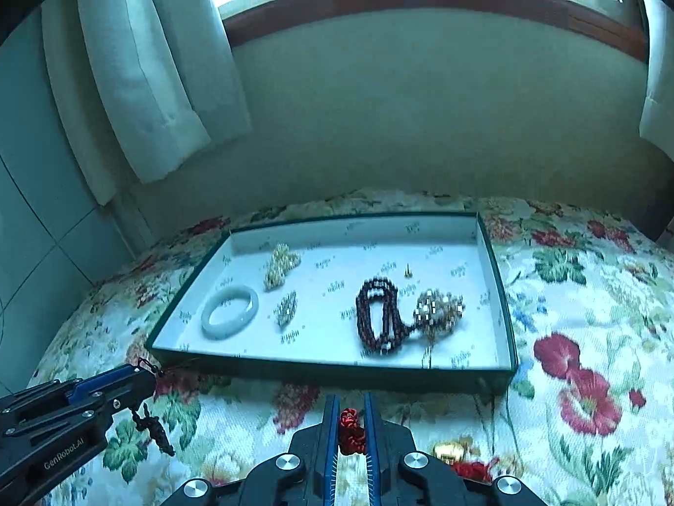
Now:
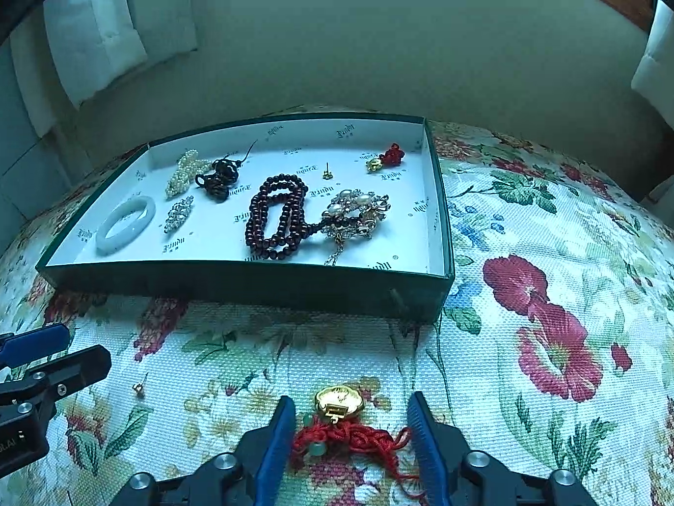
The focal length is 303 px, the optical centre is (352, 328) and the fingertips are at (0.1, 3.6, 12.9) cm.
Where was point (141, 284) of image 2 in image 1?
[268, 372]
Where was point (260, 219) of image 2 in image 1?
[366, 318]
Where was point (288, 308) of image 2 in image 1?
[403, 392]
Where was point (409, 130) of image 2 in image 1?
[465, 224]
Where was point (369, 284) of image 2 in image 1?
[462, 375]
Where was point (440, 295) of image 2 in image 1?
[509, 378]
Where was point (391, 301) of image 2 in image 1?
[477, 384]
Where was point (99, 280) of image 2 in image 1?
[221, 366]
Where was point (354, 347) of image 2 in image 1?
[453, 416]
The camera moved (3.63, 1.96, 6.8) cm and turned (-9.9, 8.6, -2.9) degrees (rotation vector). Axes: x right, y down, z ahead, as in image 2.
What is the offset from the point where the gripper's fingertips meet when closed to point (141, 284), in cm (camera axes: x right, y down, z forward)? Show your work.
Match in image 1: (268, 372)
Lens distortion: too large to triangulate
Depth: about 15.2 cm
Right of the camera: about -13.0 cm
Down from the camera: about -2.7 cm
Offset = (right, down, depth) - fingertips = (-13.0, -2.7, 15.2) - (0.1, 3.6, 12.9) = (-13.1, -6.3, 2.3) cm
Would the fingertips close on that exact spot? no
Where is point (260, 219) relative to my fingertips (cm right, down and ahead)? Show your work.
Match in image 1: (366, 318)
Lens distortion: too large to triangulate
Depth: about 17.7 cm
Right of the camera: about -5.8 cm
Down from the camera: about -6.9 cm
Offset = (right, down, depth) - fingertips = (-5.8, -6.9, 17.7) - (0.1, 3.6, 12.9) = (-5.9, -10.5, 4.8) cm
Would the fingertips close on that exact spot? no
